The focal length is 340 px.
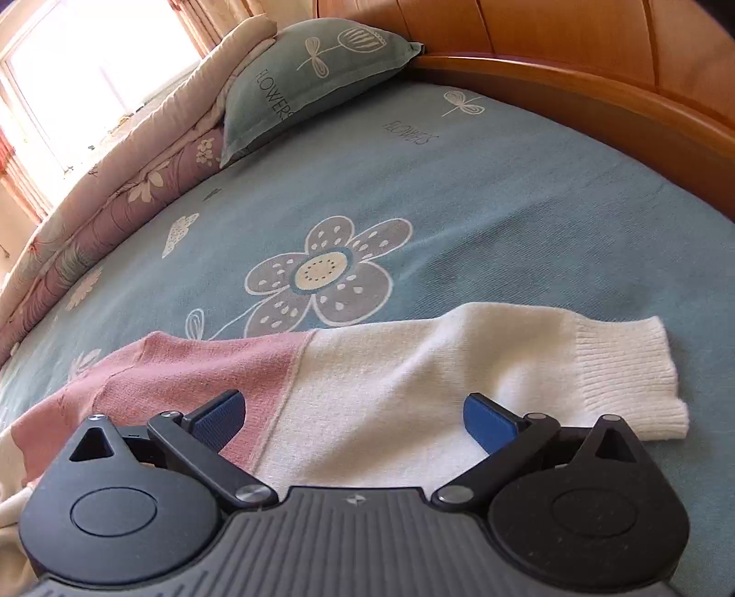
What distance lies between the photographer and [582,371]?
0.427 feet

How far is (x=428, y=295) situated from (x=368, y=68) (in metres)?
0.546

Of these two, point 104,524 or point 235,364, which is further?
point 235,364

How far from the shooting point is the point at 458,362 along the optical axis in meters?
0.157

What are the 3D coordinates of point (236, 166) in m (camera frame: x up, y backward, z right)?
(0.310, -0.624, -0.246)

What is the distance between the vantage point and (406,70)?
56.4 centimetres

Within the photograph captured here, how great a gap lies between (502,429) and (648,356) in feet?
0.304

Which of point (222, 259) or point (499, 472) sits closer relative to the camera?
point (499, 472)

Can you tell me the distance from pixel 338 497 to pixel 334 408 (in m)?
0.112

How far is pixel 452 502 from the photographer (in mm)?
58

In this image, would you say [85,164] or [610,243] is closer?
[610,243]

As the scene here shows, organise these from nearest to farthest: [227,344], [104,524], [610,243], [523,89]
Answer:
[104,524], [610,243], [227,344], [523,89]

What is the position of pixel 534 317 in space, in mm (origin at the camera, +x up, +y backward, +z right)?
(0, -155, 87)

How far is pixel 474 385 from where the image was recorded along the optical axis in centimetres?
15.0

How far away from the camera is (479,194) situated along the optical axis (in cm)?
25.6

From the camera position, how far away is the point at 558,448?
7.9 centimetres

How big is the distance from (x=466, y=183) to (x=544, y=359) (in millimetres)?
190

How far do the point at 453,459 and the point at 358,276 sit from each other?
15.4cm

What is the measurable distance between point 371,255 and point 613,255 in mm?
175

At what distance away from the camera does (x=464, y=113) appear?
385mm

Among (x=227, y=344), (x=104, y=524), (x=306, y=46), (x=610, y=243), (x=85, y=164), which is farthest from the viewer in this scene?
(x=85, y=164)

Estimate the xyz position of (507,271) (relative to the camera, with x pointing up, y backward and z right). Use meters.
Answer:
(0.029, -0.196, 0.092)

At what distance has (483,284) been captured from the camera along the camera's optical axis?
197 millimetres
